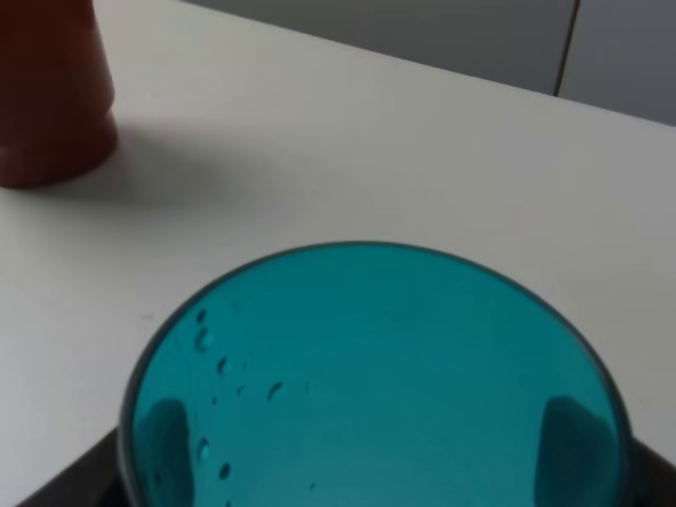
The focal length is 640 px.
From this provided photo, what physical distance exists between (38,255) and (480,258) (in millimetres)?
180

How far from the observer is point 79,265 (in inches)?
10.25

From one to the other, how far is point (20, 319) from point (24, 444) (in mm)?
56

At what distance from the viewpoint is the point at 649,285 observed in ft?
0.81

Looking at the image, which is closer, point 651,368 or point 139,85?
point 651,368

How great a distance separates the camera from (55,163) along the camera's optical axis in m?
0.29

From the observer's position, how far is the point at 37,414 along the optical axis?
8.20 inches

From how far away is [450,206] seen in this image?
0.943 feet

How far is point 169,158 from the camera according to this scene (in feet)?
1.04

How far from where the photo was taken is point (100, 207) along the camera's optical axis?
0.29m

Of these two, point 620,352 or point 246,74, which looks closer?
point 620,352

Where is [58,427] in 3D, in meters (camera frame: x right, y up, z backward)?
(-0.089, -0.054, -0.205)

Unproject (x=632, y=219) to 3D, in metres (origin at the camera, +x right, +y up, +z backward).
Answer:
(0.124, 0.015, -0.277)

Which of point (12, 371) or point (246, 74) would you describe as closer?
point (12, 371)

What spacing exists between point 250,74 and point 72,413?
236 millimetres

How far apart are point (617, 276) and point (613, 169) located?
73 mm

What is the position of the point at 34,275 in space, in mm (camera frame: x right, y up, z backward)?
(-121, -8, -257)

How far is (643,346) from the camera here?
226 mm

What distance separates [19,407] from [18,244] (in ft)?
0.28

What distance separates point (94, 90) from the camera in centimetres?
29.2

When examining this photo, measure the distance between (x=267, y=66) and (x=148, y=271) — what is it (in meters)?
0.18
